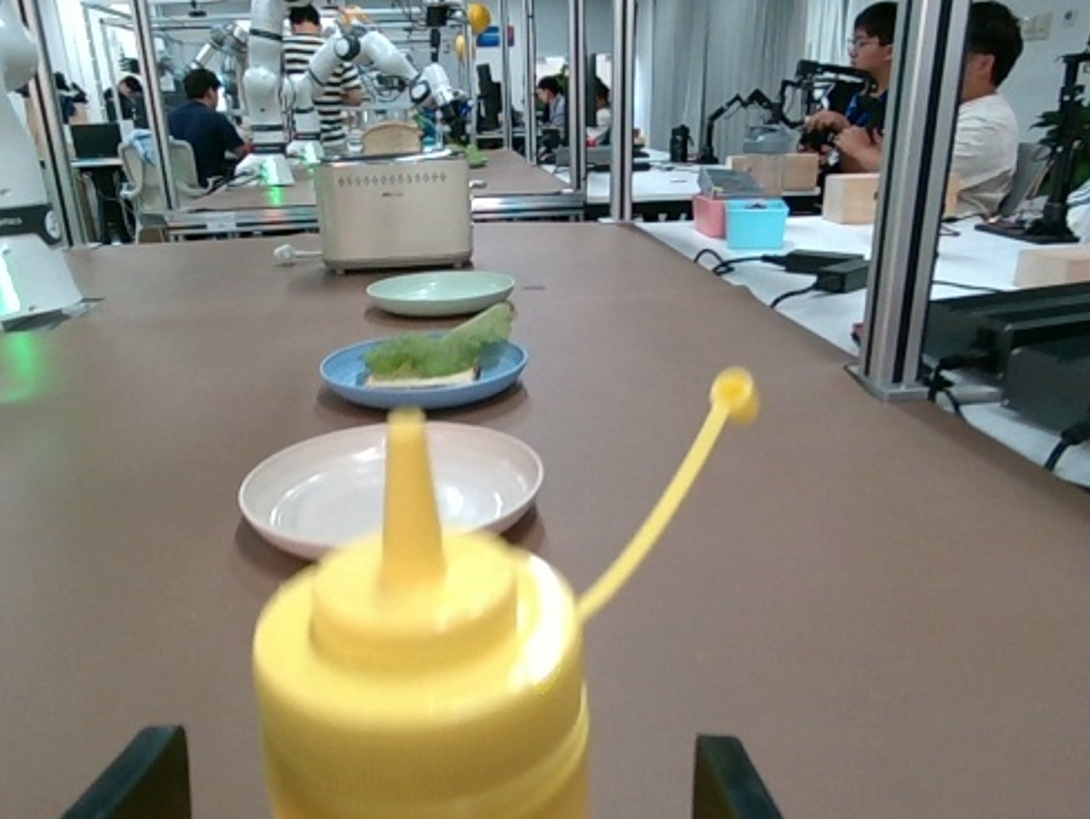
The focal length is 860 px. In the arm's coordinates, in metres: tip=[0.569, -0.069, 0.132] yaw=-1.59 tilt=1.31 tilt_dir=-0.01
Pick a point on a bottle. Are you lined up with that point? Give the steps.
Bottle: at (423, 737)
Where the gripper would land if it went straight down: (449, 753)
Offset right in the image ≈ -0.003 m
Offset up in the image ≈ -0.012 m
Image right, in the arm's axes = (cos(yaw), sin(yaw)) = (cos(-1.59), sin(-1.59)) = (-0.019, -1.000)
Image up, in the arm's axes = (-sin(yaw), cos(yaw)) = (1.000, -0.019)
Move = offset right × image right + offset up × image up = -0.003 × (-0.019, -1.000) + (-0.012) × (1.000, -0.019) = (-0.012, 0.003) m
Target = tip + move = (0.569, -0.069) + (-0.012, 0.003) = (0.557, -0.066) m
Distance to move = √((-0.012)² + 0.003²) = 0.012 m
Lined up (within 0.02 m)? 0.012 < 0.02, so yes
